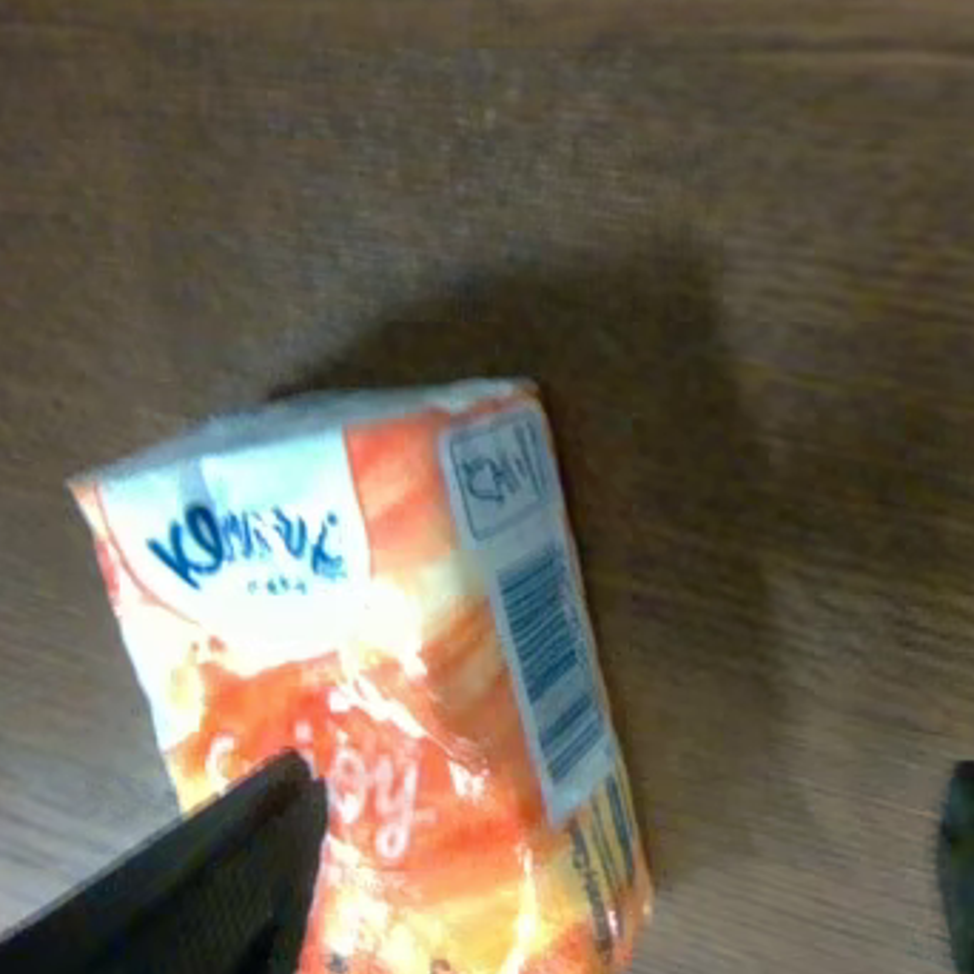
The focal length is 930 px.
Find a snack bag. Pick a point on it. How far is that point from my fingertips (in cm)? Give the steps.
Where the fingertips would meet: at (622, 807), depth ≈ 9.5 cm
Snack bag: at (337, 551), depth ≈ 9.6 cm
Forward = object depth - fingertip depth = 9.6 - 9.5 = 0.1 cm
Right of the fingertips ≈ -3.0 cm
Down from the fingertips ≈ -2.6 cm
Distance = √(forward² + right² + down²) = √(0.1² + (-3.0)² + (-2.6)²) = 4.0 cm
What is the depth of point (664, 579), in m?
0.113
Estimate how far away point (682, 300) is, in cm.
10.4
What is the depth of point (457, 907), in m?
0.103
